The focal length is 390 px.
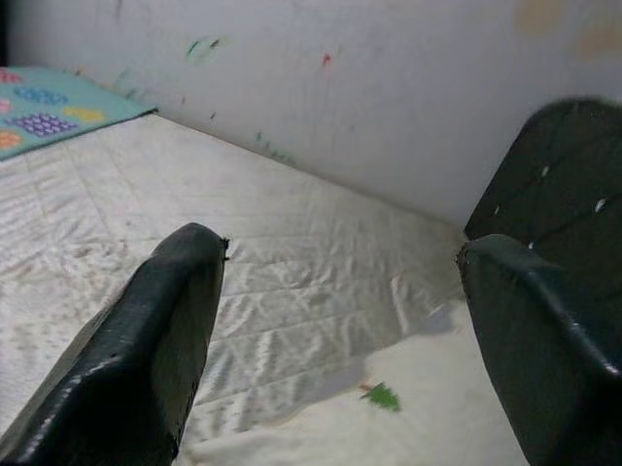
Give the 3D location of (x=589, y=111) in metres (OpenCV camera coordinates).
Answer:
(0.742, -0.319, 1.047)

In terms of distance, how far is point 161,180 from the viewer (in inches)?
40.87

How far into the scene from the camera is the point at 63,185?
868 mm

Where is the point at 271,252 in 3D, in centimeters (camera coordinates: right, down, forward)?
(-8.6, 5.0, 91.2)

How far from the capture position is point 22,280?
2.016ft

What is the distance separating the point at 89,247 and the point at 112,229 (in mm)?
74

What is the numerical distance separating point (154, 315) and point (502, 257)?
0.07m

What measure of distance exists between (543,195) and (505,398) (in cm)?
116.2

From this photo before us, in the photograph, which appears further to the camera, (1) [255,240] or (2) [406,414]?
(1) [255,240]

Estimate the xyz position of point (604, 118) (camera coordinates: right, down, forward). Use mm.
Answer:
(727, -277, 974)

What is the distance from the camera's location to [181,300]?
2.72 inches

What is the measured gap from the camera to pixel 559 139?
109.9 centimetres

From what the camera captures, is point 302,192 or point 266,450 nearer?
point 266,450

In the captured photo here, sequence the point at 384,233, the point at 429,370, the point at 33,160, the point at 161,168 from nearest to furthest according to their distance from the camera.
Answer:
1. the point at 429,370
2. the point at 33,160
3. the point at 161,168
4. the point at 384,233

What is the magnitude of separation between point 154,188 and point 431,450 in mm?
839

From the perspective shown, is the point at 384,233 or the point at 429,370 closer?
the point at 429,370

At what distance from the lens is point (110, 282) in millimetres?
668

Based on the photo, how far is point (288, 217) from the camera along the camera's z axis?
1.09m

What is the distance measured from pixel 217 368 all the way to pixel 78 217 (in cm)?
44.2

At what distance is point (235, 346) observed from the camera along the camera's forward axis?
0.64m

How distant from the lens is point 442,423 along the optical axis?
17.19 inches

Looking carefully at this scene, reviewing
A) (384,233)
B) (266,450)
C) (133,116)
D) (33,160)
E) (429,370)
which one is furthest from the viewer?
(133,116)

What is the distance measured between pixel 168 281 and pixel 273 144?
56.61 inches
